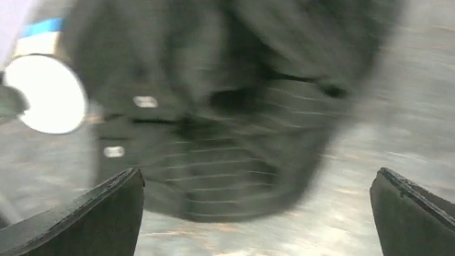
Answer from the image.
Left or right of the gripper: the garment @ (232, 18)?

Left!

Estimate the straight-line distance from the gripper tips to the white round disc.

roughly 12.5 cm

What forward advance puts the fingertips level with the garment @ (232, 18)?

Around 16.6 cm forward.

